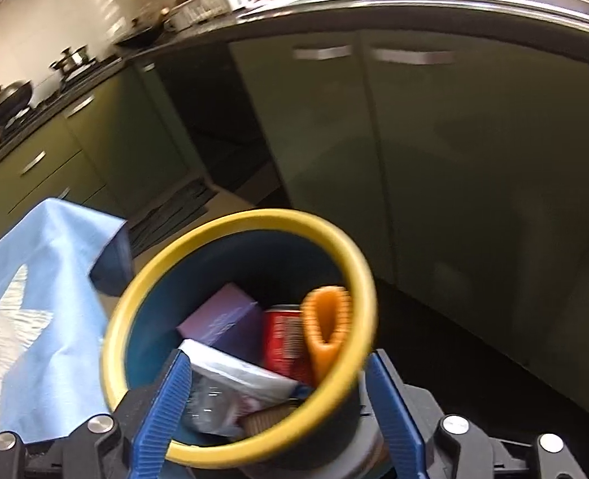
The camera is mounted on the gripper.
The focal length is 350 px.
### Is pixel (x=137, y=453) set back farther from the camera than pixel (x=406, y=336)?
1) No 2) Yes
1)

### What's the camera depth reading for pixel (x=286, y=347)?
1) 148 millimeters 2) 306 millimeters 3) 72 millimeters
2)

### What depth does the camera see pixel (x=101, y=248) at?
1) 171 millimeters 2) 449 millimeters 3) 277 millimeters 4) 105 millimeters
2)

